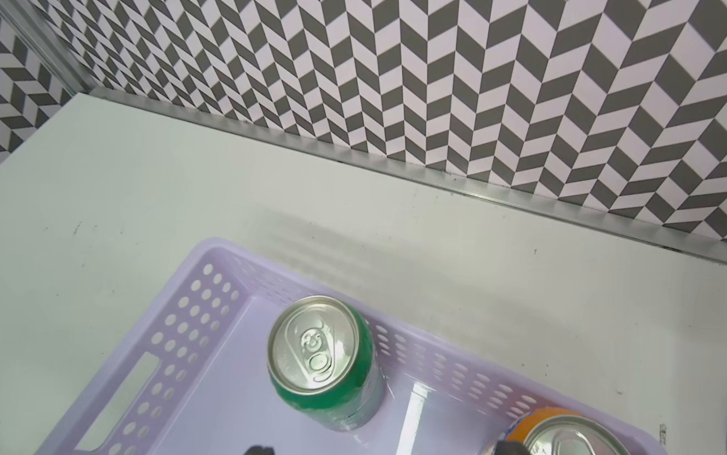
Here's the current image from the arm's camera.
The actual distance between the green can at (321,364) and point (17,219) is close to 47 centimetres.
The actual distance between point (565,445) and point (567,297) is close to 19 centimetres.
The actual distance between point (375,281) and point (58,39) is close to 57 centimetres.
The actual distance between point (544,113) and point (496,133) is close to 4 centimetres.
The green can at (321,364) has a depth from the camera of 20 centimetres.
